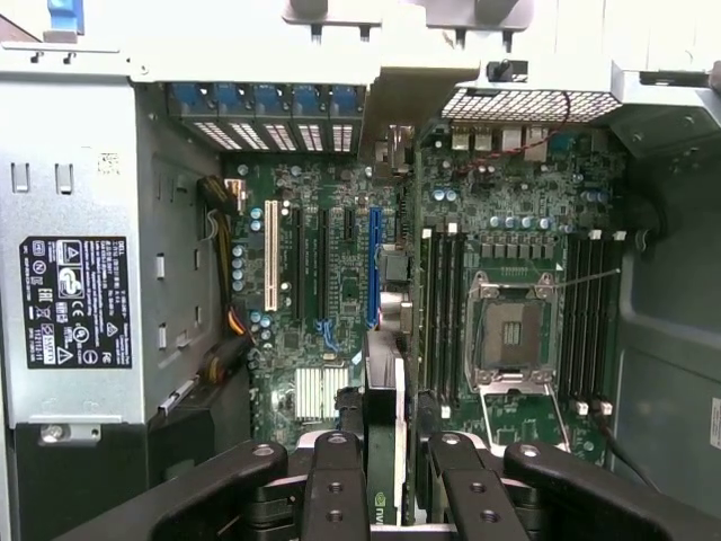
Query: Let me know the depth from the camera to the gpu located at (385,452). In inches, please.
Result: The range from the camera to the gpu located at (385,452) is 4.9 in.
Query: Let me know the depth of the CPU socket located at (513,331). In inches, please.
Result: The range from the camera to the CPU socket located at (513,331) is 14.5 in.
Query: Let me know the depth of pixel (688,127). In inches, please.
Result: The range from the camera to pixel (688,127) is 9.9 in.
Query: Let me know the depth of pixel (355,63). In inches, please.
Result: The range from the camera to pixel (355,63) is 7.9 in.
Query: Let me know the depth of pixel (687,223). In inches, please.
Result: The range from the camera to pixel (687,223) is 11.7 in.
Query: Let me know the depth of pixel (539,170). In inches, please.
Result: The range from the camera to pixel (539,170) is 14.1 in.
